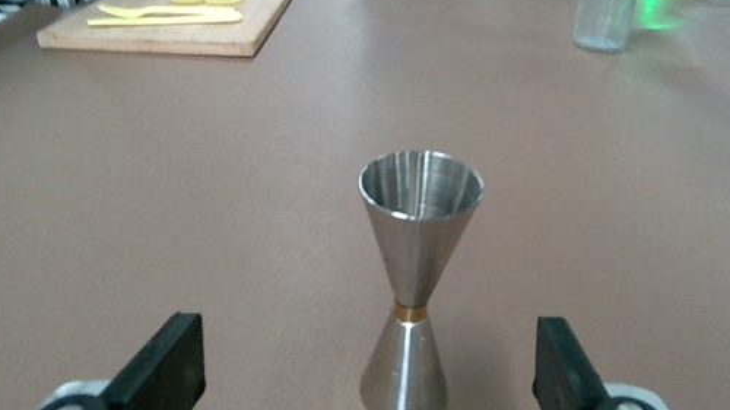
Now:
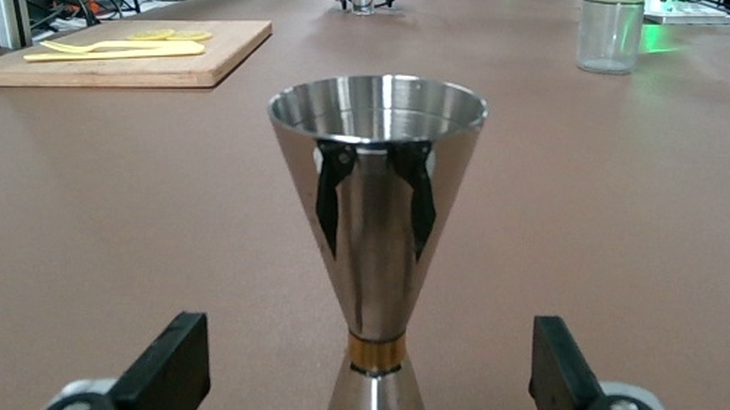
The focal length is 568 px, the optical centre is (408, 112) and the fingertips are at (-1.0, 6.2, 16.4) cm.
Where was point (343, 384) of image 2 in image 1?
[390, 328]
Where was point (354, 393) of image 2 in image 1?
[396, 334]
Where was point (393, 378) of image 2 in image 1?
[424, 329]
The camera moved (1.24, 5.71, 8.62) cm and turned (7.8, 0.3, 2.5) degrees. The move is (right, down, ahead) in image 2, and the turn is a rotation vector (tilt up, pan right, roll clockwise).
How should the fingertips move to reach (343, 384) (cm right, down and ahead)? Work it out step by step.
Match in image 1: (390, 328)
Lens distortion: small
Corrected for the turn = (390, 328) rotated by (-7.8, -0.3, -2.5) degrees = (398, 423)
Shift in x = 398 - 343 = 55 px
Pixels from centre = 398 - 408 = -10 px
Depth = (focal length * move right - pixels from centre * move ahead) / shift = (568 * 1.24 - (-10) * 8.62) / 55 = (704.32 - (-86.2)) / 55 = 790.52 / 55 = 14.4 cm
Right of the camera = (x - centre x) * depth / focal length = (343 - 408) * 14.4 / 568 = -1.6 cm
Down from the camera = (y - centre y) * depth / focal length = (384 - 112) * 14.4 / 568 = 6.9 cm
From the fingertips = (right, down, depth) - fingertips = (-1.6, 6.9, 14.4) - (-1.0, 6.2, 16.4) = (-0.6, 0.7, -2.0) cm
If I closed now, would that point be between the fingertips? yes
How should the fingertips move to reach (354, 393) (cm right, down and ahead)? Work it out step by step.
Match in image 1: (396, 334)
Lens distortion: small
Corrected for the turn = (396, 334) rotated by (-7.8, -0.3, -2.5) degrees = (404, 429)
Shift in x = 404 - 354 = 50 px
Pixels from centre = 404 - 408 = -4 px
Depth = (focal length * move right - pixels from centre * move ahead) / shift = (568 * 1.24 - (-4) * 8.62) / 50 = (704.32 - (-34.48)) / 50 = 738.8 / 50 = 14.8 cm
Right of the camera = (x - centre x) * depth / focal length = (354 - 408) * 14.8 / 568 = -1.4 cm
Down from the camera = (y - centre y) * depth / focal length = (393 - 112) * 14.8 / 568 = 7.3 cm
From the fingertips = (right, down, depth) - fingertips = (-1.4, 7.3, 14.8) - (-1.0, 6.2, 16.4) = (-0.4, 1.1, -1.6) cm
If I closed now, would that point be between the fingertips? maybe
